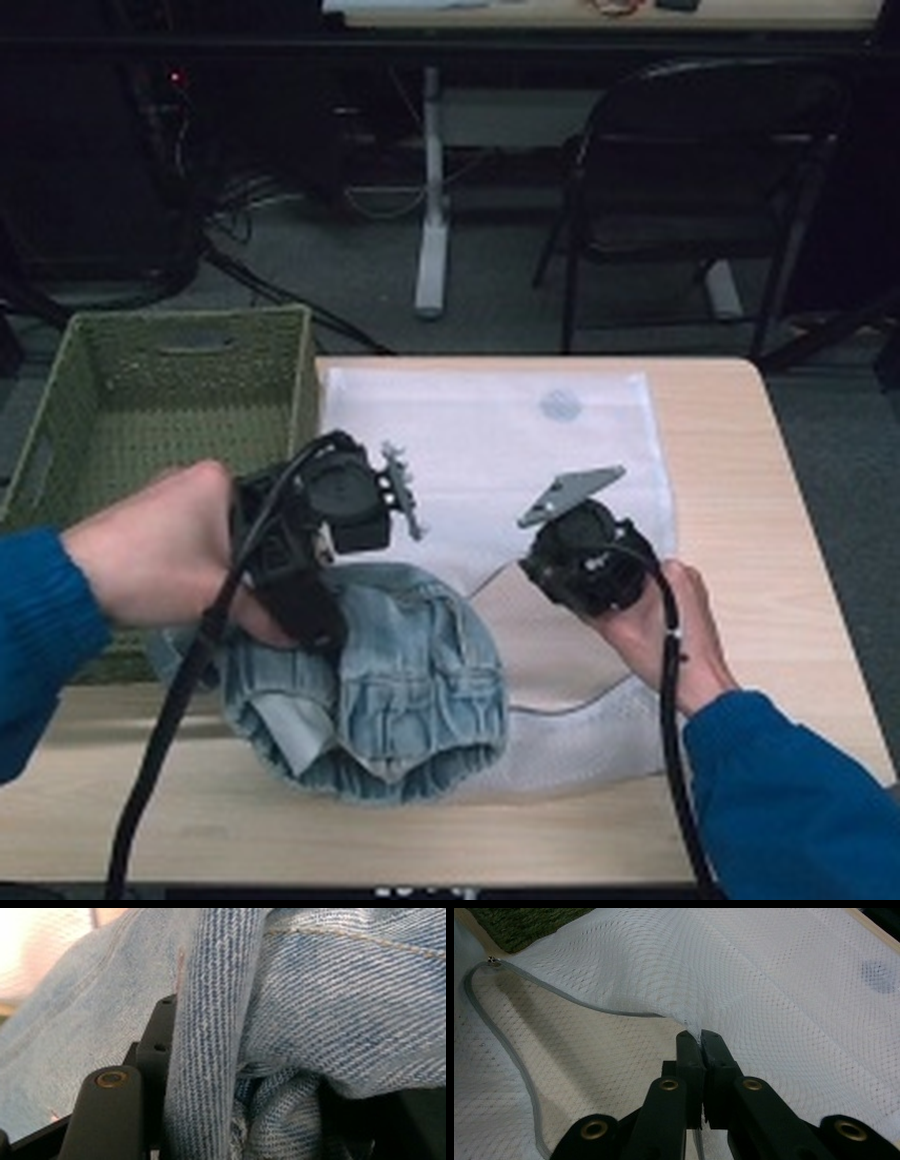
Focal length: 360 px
Tell me which of the denim near [370, 991] and the spot at [1, 988] sits nearer to the lens.
Answer:
The denim near [370, 991].
Give me the range from the camera to the spot at [191, 1053]. Use cm. A rough figure will do.
Answer:
Approx. 7 cm.
How far from the camera would you say the spot at [430, 931] is? Use cm. A rough figure will do.
Answer:
Approx. 6 cm.
Give the depth of the spot at [387, 1114] relative to the camera. Use cm. A rough figure will do.
Answer:
Approx. 7 cm.
How far back from the lens is the spot at [416, 1044]? Use cm. A rough figure will do.
Answer:
Approx. 6 cm.
how far apart the spot at [416, 1044] and the spot at [191, 1053]
Use cm. A rough figure will do.
Answer:
Approx. 4 cm.
What depth does the camera see the spot at [380, 1027] at? Use cm. A rough figure will do.
Answer:
Approx. 6 cm.
The spot at [420, 965] — depth? Use cm. A rough figure will do.
Answer:
Approx. 6 cm.
